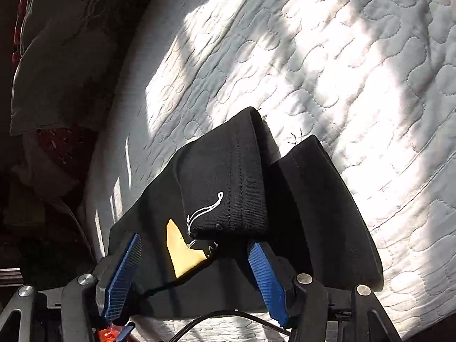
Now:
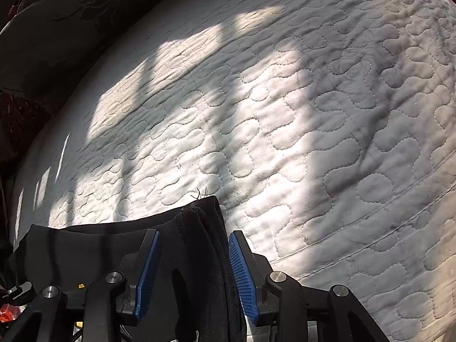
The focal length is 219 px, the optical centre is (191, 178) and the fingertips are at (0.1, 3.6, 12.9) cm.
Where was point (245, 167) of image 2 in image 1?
[330, 95]
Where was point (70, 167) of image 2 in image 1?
[141, 167]
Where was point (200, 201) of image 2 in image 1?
[300, 144]
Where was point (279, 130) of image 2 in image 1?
[346, 49]
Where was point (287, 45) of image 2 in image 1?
out of view
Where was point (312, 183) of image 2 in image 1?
[400, 89]
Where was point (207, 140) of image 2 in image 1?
[281, 83]
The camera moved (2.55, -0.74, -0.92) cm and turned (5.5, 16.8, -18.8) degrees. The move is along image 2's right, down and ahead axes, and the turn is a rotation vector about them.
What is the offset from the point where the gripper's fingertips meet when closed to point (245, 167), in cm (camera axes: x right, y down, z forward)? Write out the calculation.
Same point in image 1: (330, 95)
Lens distortion: too large to triangulate
Estimated depth: about 13.9 cm
Right of the camera = (x - centre x) * depth / focal length = (245 - 191) * 13.9 / 219 = 3.4 cm
Down from the camera = (y - centre y) * depth / focal length = (167 - 178) * 13.9 / 219 = -0.7 cm
From the fingertips = (right, down, depth) - fingertips = (3.4, -0.7, 13.9) - (0.1, 3.6, 12.9) = (3.3, -4.3, 1.0) cm
Is that point where the fingertips would close? no
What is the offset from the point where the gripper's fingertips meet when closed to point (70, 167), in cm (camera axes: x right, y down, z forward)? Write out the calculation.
Same point in image 1: (141, 167)
Lens distortion: too large to triangulate
Estimated depth: about 27.9 cm
Right of the camera: about -17.4 cm
Down from the camera: about -1.6 cm
From the fingertips = (right, down, depth) - fingertips = (-17.4, -1.6, 27.9) - (0.1, 3.6, 12.9) = (-17.5, -5.2, 15.0) cm
Is that point where the fingertips would close? no
